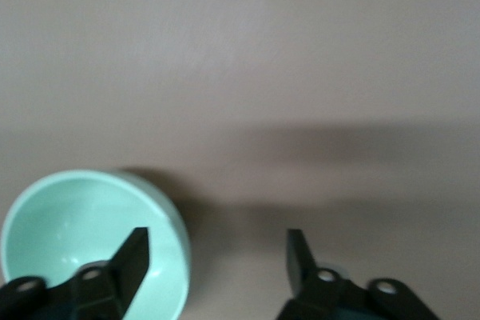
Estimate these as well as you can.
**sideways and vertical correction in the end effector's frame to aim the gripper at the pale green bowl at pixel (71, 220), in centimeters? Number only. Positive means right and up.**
(-12.7, -2.5)

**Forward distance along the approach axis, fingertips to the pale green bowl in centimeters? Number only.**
8.6

